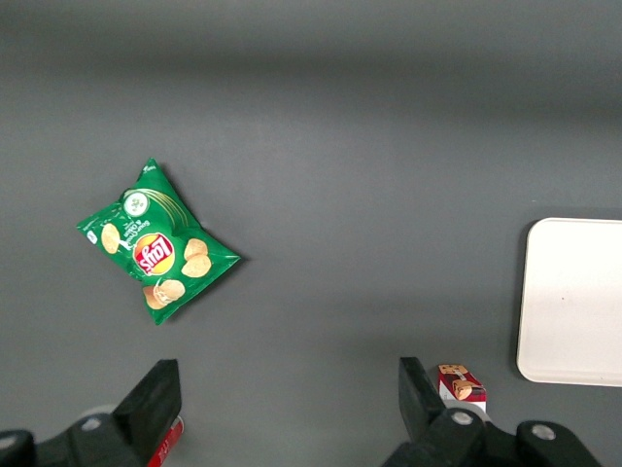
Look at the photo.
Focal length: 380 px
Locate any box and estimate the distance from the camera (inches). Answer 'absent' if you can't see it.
(461, 381), 22.0 inches
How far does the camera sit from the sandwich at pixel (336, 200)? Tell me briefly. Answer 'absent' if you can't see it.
absent
